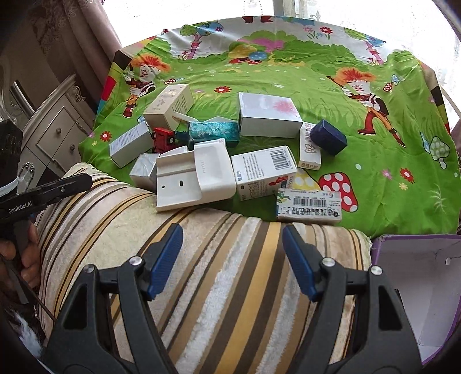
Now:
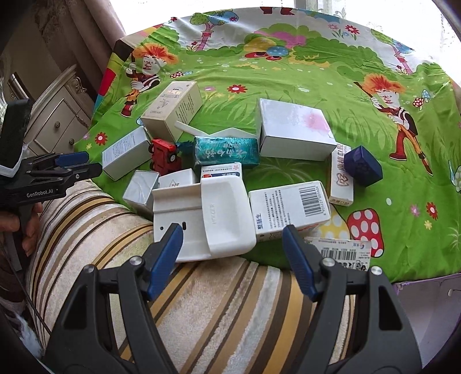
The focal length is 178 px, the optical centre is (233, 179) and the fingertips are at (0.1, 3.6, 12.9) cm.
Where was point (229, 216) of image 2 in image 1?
[215, 168]
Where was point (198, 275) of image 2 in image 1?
[191, 216]
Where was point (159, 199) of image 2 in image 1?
[161, 166]
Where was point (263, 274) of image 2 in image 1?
[245, 218]
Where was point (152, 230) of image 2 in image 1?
[154, 195]
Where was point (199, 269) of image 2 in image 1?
[192, 213]
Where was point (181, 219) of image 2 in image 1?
[178, 179]
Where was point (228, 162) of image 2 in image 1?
[214, 138]
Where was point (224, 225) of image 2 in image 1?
[211, 173]
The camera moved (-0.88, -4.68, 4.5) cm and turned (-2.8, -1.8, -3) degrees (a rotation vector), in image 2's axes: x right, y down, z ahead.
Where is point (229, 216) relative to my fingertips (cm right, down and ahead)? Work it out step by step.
Same point in image 1: (215, 168)
Lens distortion: small
With the camera's turn undone = (215, 168) rotated by (2.8, 1.8, 3) degrees = (221, 158)
Disparity in y = 158 - 216 = -58 px
Pixels from centre = 158 - 179 = -21 px
Depth = (focal length * move down - pixels from centre * move ahead) / disparity = (178 * (-4.68) - (-21) * 4.5) / (-58) = (-833.04 - (-94.5)) / (-58) = -738.54 / (-58) = 12.7 cm
Right of the camera = (x - centre x) * depth / focal length = (229 - 233) * 12.7 / 178 = -0.3 cm
Down from the camera = (y - centre y) * depth / focal length = (216 - 179) * 12.7 / 178 = 2.6 cm
Offset = (right, down, depth) - fingertips = (-0.3, 2.6, 12.7) - (0.1, 3.6, 12.9) = (-0.4, -1.0, -0.2) cm
Between the fingers? yes
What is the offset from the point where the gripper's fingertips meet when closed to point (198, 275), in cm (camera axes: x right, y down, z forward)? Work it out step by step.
Same point in image 1: (191, 216)
Lens distortion: too large to triangulate
Depth ≈ 11.7 cm
Right of the camera ≈ -2.6 cm
Down from the camera ≈ 7.3 cm
Offset = (right, down, depth) - fingertips = (-2.6, 7.3, 11.7) - (0.1, 3.6, 12.9) = (-2.7, 3.7, -1.2) cm
Between the fingers? no
